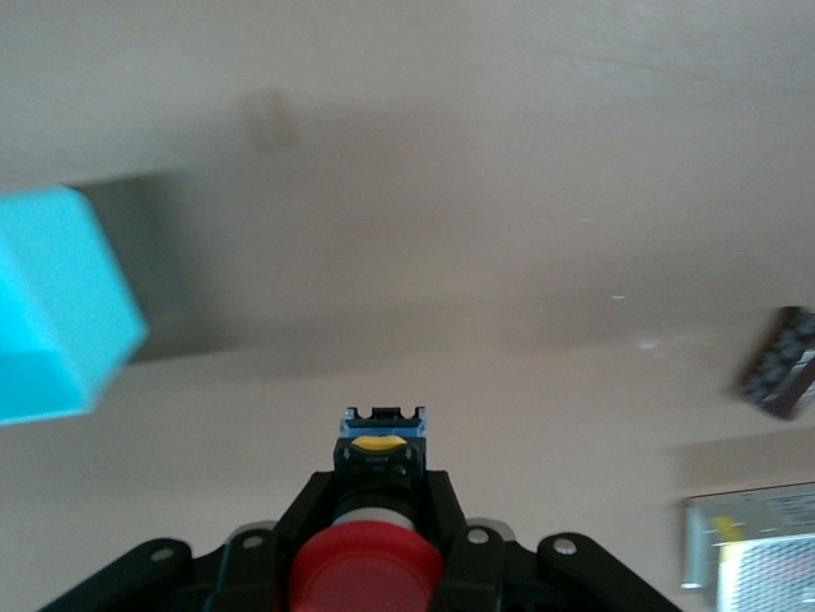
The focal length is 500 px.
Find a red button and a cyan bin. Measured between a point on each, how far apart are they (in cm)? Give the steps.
Red button: pixel (367, 570), depth ≈ 10.6 cm
Cyan bin: pixel (57, 300), depth ≈ 22.8 cm
Difference in the image plane ≈ 16.7 cm
Depth difference = 22.8 - 10.6 = 12.2 cm
Distance = sqrt(difference in the image plane^2 + depth difference^2) = sqrt(16.7^2 + 12.2^2) = 20.7 cm
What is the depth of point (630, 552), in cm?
37.4
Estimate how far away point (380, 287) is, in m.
0.289
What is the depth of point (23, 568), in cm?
40.6
